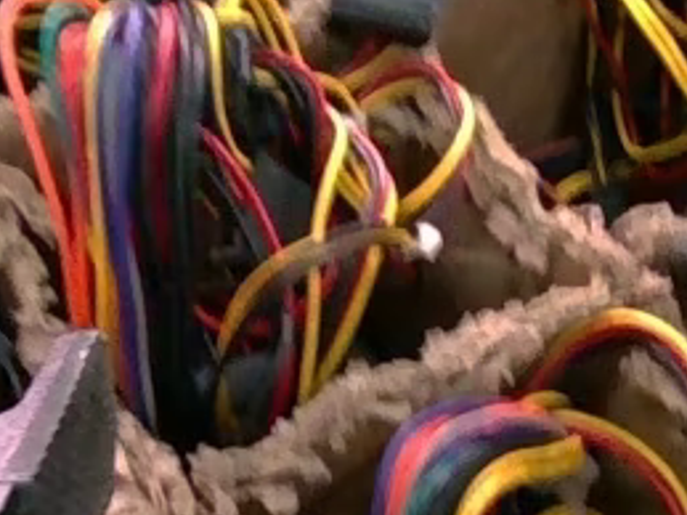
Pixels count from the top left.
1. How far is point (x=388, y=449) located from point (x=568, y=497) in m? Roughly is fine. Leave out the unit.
0.04
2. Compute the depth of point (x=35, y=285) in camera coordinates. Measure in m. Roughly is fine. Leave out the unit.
0.21
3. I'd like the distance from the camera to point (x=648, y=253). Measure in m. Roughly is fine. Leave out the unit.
0.21
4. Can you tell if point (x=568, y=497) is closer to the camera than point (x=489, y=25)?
yes
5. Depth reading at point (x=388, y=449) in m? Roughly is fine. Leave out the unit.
0.18
